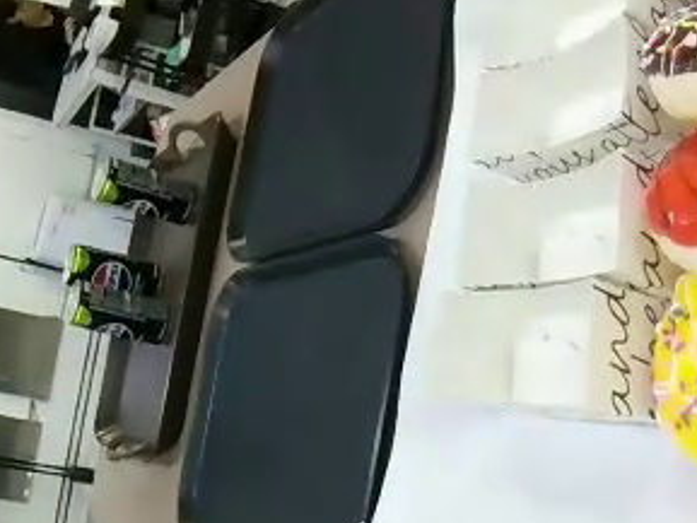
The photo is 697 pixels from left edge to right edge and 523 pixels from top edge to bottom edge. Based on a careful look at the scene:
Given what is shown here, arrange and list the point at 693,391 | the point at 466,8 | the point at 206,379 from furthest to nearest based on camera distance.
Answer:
the point at 206,379, the point at 466,8, the point at 693,391

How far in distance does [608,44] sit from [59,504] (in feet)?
13.350

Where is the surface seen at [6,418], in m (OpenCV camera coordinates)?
(-1.601, 0.715, 3.858)

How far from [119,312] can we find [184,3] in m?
2.275

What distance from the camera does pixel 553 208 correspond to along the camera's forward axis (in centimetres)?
42.6

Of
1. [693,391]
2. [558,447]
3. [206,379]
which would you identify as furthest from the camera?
[206,379]

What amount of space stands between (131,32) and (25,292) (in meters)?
1.626

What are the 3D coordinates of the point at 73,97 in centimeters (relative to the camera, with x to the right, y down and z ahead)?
(-104.5, -65.8, 327.0)

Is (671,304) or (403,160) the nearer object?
(671,304)

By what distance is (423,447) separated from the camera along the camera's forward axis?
0.446m

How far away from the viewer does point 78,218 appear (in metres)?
4.076

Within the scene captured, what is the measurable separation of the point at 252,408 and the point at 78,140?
3.677 metres

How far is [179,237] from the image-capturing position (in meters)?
0.968

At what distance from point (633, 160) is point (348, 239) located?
0.304 meters

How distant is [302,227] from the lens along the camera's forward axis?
705 mm

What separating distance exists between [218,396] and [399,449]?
35.4cm

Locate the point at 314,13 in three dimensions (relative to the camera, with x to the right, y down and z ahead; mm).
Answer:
(-26, -228, 785)

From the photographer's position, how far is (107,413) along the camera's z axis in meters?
1.057

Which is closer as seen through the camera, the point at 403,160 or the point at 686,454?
the point at 686,454

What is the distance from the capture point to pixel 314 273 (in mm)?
663

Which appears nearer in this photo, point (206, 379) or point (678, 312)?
point (678, 312)

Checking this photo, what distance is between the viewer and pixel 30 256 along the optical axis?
155.84 inches

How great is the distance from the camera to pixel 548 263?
42.0cm
